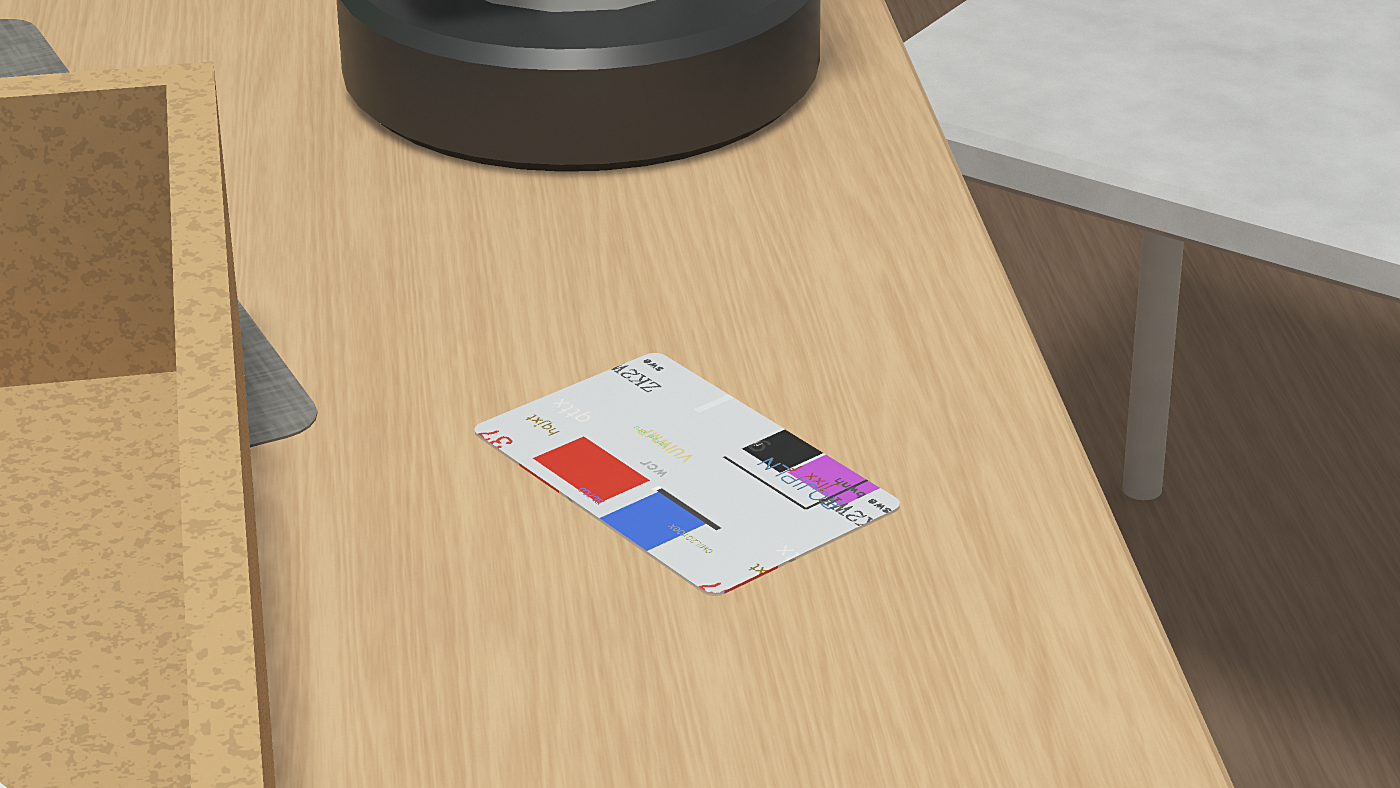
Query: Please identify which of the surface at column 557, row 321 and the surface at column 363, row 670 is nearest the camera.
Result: the surface at column 363, row 670
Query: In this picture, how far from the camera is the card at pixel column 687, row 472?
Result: 638 millimetres
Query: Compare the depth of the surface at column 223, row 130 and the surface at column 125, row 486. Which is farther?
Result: the surface at column 223, row 130
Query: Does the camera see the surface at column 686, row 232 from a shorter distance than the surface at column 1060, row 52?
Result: yes
